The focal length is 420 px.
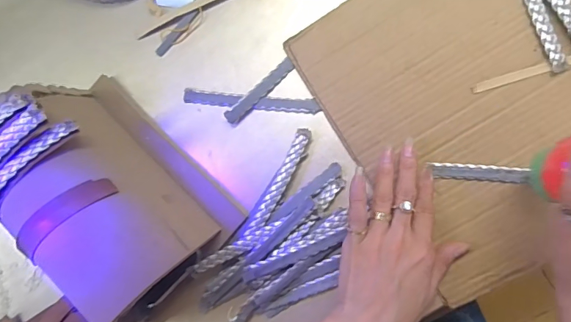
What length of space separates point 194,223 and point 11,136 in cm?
15.3

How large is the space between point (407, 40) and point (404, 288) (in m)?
0.214

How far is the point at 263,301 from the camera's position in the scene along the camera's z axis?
0.372 meters

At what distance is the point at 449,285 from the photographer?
14.40 inches

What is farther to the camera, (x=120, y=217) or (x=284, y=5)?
(x=284, y=5)

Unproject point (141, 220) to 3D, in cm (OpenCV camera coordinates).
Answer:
(-11.3, 4.6, 32.7)

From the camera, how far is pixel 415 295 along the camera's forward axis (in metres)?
0.324

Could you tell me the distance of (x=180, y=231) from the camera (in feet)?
1.125

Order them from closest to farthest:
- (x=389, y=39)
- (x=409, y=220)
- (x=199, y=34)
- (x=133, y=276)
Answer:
(x=133, y=276) → (x=409, y=220) → (x=389, y=39) → (x=199, y=34)

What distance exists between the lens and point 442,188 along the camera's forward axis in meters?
0.368

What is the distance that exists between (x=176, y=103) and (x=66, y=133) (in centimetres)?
11.2

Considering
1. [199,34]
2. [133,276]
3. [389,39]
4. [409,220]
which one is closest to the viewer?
[133,276]

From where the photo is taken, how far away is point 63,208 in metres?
0.309

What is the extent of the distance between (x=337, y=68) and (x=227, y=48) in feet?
0.367

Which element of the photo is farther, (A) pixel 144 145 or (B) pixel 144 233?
(A) pixel 144 145

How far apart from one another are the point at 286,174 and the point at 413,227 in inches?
4.69

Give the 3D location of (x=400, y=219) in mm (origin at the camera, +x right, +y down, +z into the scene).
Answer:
(92, 46, 333)

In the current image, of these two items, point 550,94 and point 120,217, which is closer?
point 120,217

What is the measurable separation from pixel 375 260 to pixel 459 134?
0.449ft

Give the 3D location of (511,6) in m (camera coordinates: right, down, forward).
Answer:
(0.199, -0.135, 0.363)

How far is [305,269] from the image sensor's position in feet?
1.233

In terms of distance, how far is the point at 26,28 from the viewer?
42.6 cm

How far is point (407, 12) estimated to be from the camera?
0.376 m
